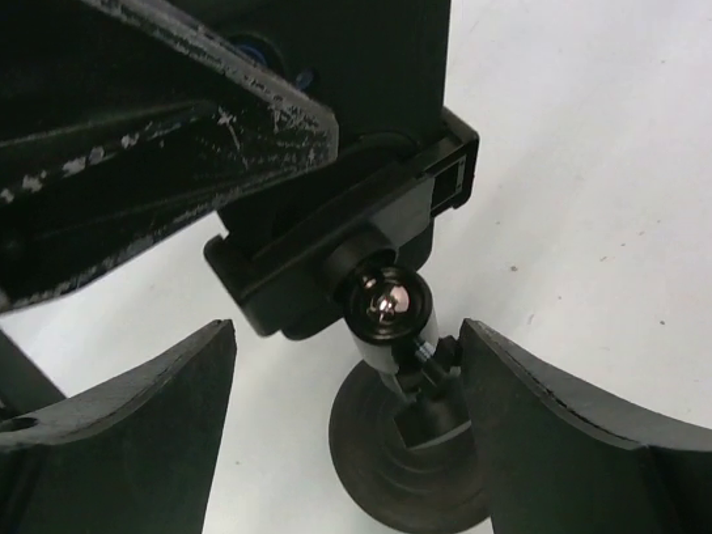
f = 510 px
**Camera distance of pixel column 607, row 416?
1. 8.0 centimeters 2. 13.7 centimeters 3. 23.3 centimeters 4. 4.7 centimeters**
1

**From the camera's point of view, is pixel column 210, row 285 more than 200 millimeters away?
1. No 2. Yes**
2

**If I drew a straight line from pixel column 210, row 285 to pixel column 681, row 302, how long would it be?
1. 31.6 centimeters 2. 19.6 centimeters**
1

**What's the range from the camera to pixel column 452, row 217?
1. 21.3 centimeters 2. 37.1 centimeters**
2

